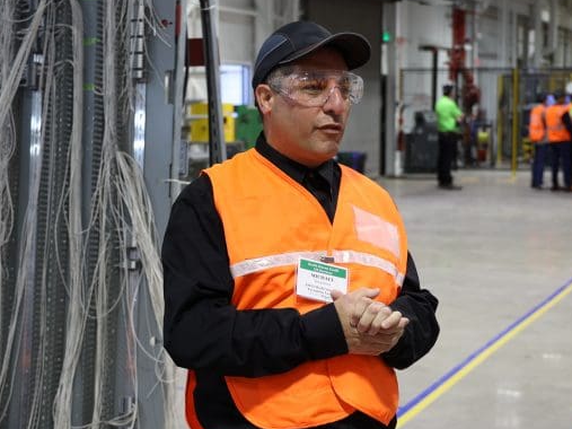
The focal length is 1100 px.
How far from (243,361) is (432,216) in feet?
43.8

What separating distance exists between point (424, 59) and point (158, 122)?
2242 centimetres

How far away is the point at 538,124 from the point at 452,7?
8048mm

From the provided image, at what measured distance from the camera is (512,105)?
907 inches

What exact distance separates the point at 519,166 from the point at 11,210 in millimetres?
23076

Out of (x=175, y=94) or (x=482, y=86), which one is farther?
(x=482, y=86)

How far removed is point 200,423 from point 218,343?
0.28 m

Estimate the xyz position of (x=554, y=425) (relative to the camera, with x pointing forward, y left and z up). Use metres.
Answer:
(5.63, -1.37, -1.08)

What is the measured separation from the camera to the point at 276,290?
207cm

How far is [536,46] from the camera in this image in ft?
92.4

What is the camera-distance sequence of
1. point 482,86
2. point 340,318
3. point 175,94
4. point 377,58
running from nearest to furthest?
point 340,318 < point 175,94 < point 377,58 < point 482,86

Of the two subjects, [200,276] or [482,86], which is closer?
[200,276]

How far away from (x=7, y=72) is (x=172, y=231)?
201 cm

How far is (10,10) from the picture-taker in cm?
396

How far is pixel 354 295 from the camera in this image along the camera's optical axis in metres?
1.99

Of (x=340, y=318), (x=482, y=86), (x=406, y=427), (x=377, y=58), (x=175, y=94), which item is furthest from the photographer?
(x=482, y=86)

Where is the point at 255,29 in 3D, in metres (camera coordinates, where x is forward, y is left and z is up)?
(17.82, 0.49, 2.98)

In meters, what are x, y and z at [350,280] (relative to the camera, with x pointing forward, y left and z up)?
(2.14, -0.12, -0.13)

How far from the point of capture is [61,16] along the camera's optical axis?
13.1 ft

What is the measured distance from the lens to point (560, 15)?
113ft

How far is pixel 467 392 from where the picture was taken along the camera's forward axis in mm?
6261

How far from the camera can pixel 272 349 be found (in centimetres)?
197

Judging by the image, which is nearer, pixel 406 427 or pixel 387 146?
pixel 406 427
